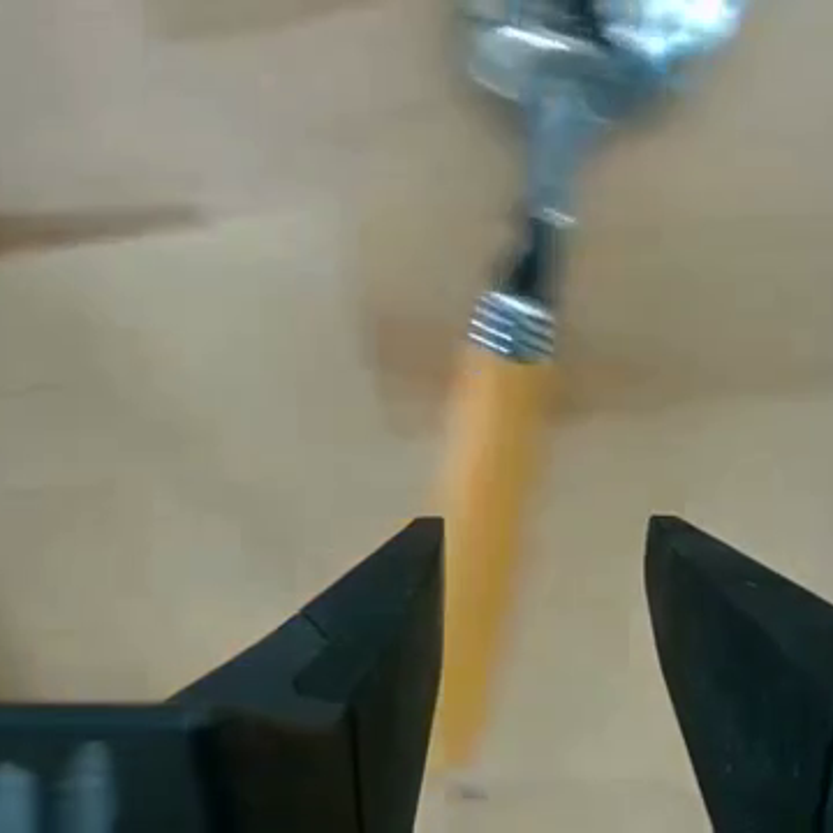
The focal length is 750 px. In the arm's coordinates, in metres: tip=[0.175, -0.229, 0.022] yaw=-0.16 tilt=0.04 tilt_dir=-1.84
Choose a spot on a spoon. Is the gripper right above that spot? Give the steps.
Spoon: at (503, 440)
Going straight down, the gripper lands at: (542, 453)
Gap right in the image ≈ -0.008 m
Gap up in the image ≈ 0.004 m
Image right, in the arm's axes = (cos(yaw), sin(yaw)) = (cos(-0.16), sin(-0.16)) = (0.987, -0.159)
Image up, in the arm's axes = (-sin(yaw), cos(yaw)) = (0.159, 0.987)
Move = gap right · image right + gap up · image up = -0.008 · (0.987, -0.159) + 0.004 · (0.159, 0.987) = (-0.007, 0.005) m
Target = tip + move = (0.175, -0.229) + (-0.007, 0.005) = (0.168, -0.224) m
Distance to move = √((-0.007)² + 0.005²) = 0.009 m
Lined up (within 0.02 m)? 0.009 < 0.02, so yes
